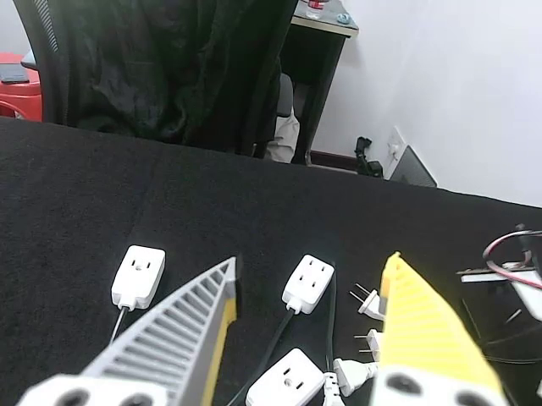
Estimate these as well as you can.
greater camera distance (the point at <181, 47>, the outlet at <308, 282>):
point at <181, 47>
camera depth of the point at <305, 23> (mm):
1177
lens-to-point at <428, 265> distance (mm):
401
camera-to-point at <449, 257> distance (mm):
417
